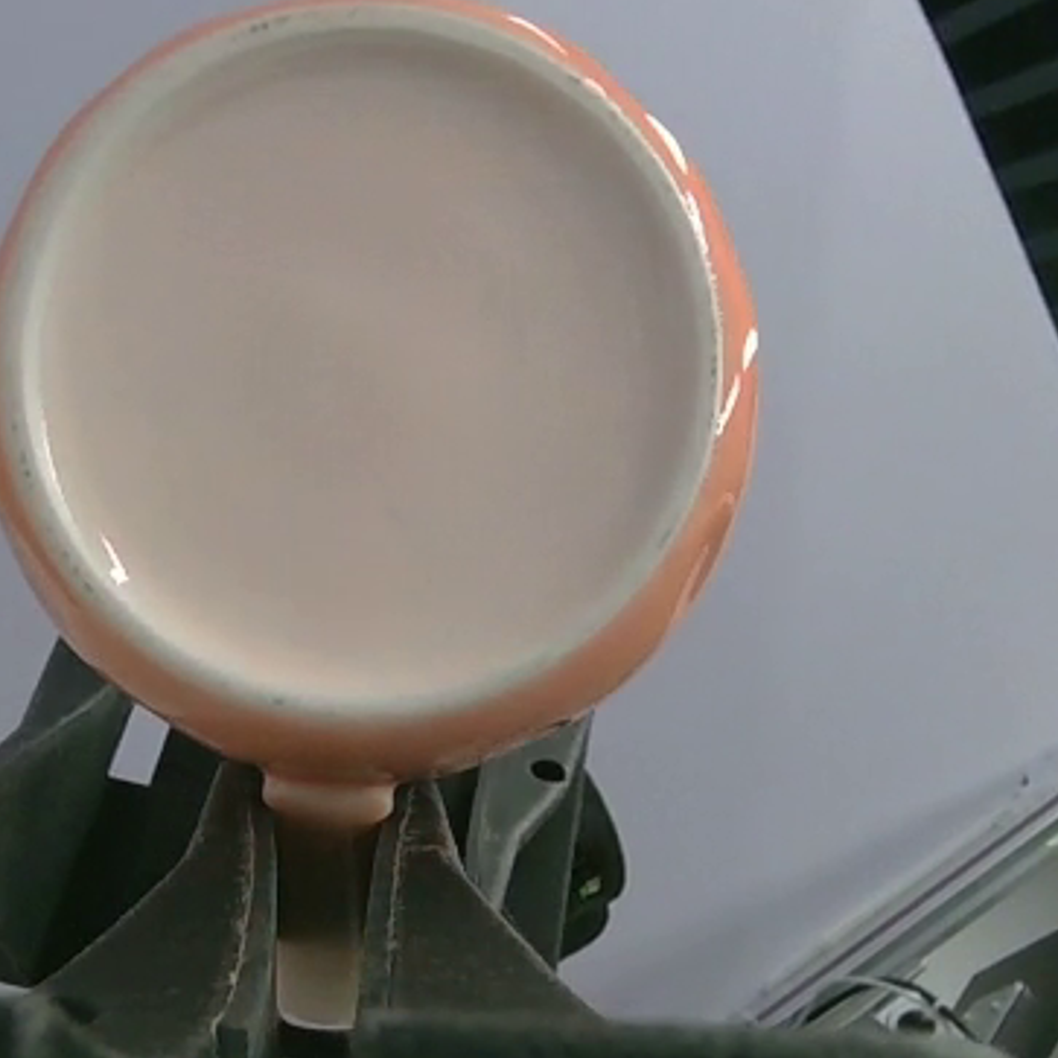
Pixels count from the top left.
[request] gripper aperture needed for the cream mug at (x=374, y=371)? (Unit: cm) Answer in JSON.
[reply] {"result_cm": 7.8}
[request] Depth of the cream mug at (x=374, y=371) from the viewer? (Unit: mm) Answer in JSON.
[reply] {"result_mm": 112}
